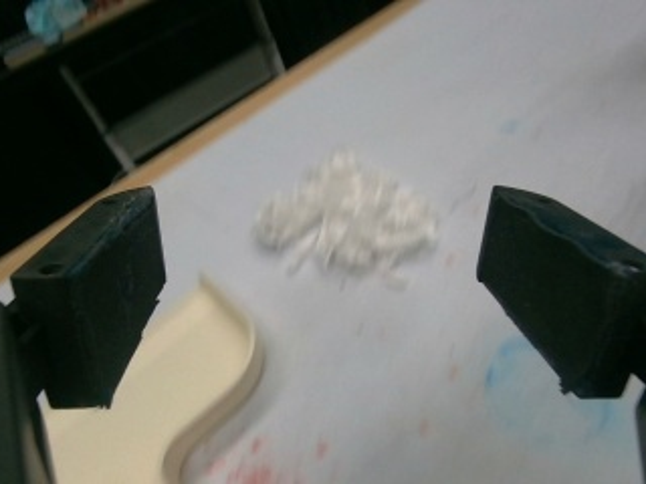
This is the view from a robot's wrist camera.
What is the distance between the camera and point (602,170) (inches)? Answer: about 10.7 in
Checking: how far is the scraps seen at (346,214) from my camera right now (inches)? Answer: about 12.3 in
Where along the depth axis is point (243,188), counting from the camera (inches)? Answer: about 15.1 in
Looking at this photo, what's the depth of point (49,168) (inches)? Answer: about 62.6 in
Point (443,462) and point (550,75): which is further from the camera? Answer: point (550,75)
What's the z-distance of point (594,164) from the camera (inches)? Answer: about 10.9 in
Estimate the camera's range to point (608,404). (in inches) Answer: about 7.0 in
